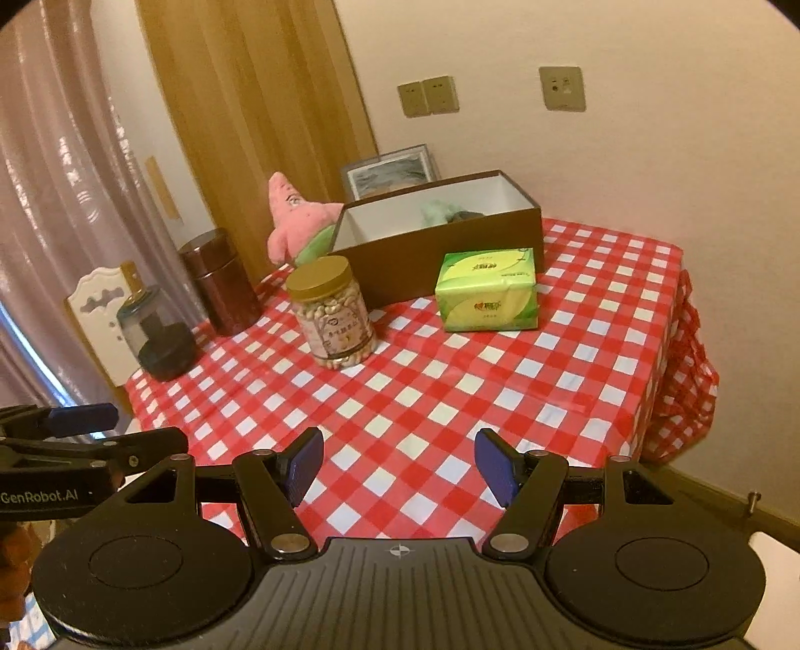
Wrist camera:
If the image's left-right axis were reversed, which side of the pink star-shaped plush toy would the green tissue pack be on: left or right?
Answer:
left
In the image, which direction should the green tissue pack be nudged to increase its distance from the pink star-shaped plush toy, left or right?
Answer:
right
